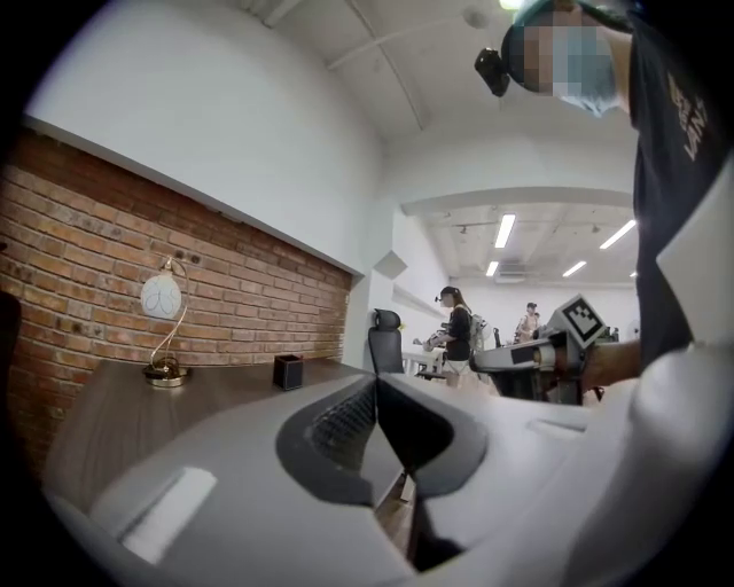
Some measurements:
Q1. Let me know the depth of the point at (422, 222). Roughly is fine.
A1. 308 cm

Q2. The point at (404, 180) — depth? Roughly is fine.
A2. 152 cm

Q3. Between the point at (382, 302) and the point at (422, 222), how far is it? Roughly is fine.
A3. 230 cm

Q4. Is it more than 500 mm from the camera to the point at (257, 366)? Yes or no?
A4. Yes

